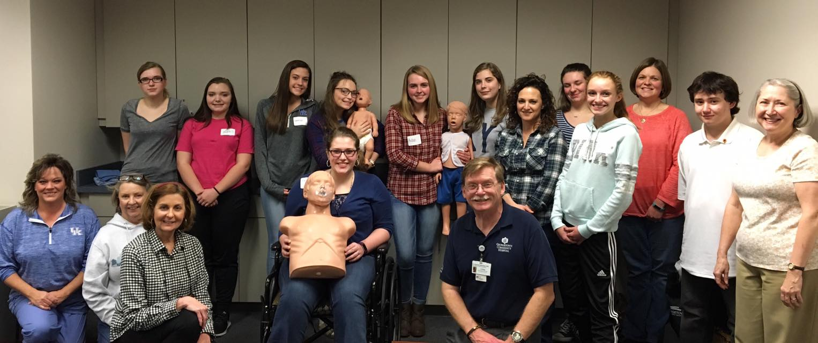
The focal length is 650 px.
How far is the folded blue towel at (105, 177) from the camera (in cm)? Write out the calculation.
Endpoints: (93, 177), (119, 177)
Actual size ~ 17.1 cm
Size in pixels = 119 - 93 = 26 px
Depth = focal length * actual size / size in pixels = 650 * 17.1 / 26 = 427.5 cm
